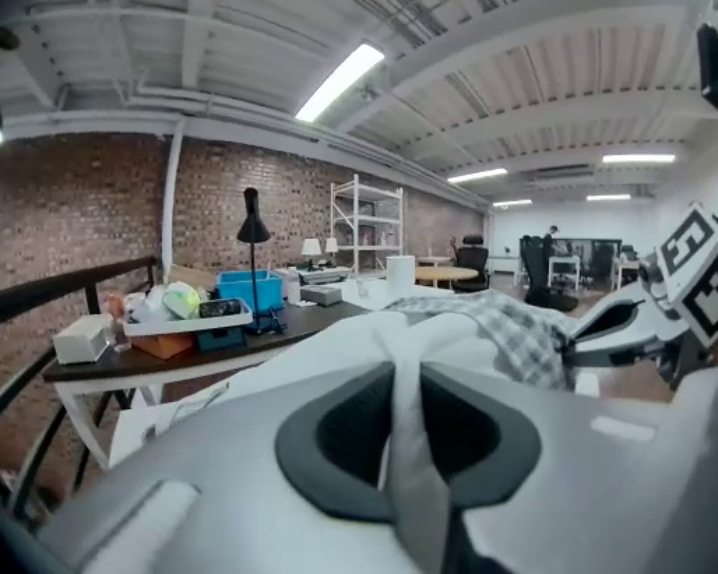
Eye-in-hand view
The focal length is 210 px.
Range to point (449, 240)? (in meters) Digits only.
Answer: 5.31
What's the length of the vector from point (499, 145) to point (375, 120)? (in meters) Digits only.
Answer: 2.41
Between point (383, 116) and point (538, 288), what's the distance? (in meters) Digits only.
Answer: 3.09
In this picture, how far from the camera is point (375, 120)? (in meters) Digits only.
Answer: 2.59
